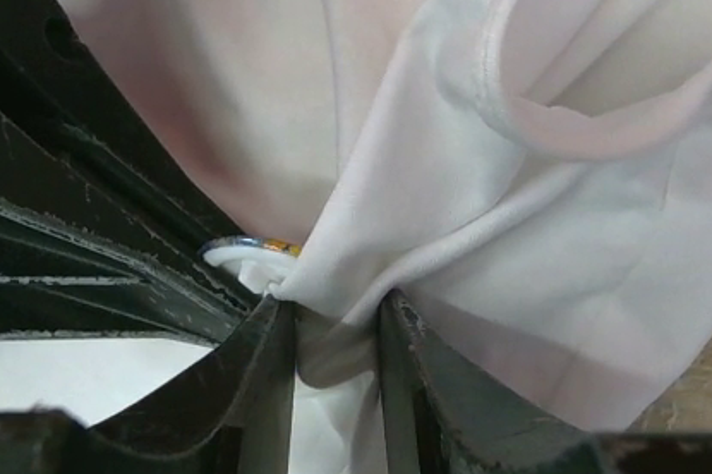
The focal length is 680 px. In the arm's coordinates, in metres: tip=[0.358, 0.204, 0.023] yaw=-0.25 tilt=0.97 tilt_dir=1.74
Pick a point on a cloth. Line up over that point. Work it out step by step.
Cloth: at (529, 57)
Going straight down, the gripper lands at: (336, 303)
Offset right in the picture ≈ 0.046 m
Offset up in the picture ≈ 0.047 m
Picture right, in the arm's axes = (cos(yaw), sin(yaw)) = (cos(-0.25), sin(-0.25)) = (0.969, -0.247)
Picture up, in the arm's axes = (-sin(yaw), cos(yaw)) = (0.247, 0.969)
Move = offset right * picture right + offset up * picture up = 0.046 * (0.969, -0.247) + 0.047 * (0.247, 0.969) = (0.056, 0.034) m
Goal = tip + move = (0.358, 0.204) + (0.056, 0.034) = (0.414, 0.238) m
Distance to move = sqrt(0.056^2 + 0.034^2) = 0.066 m
Lined up before the move (within 0.02 m)? 0.066 >= 0.02, so no
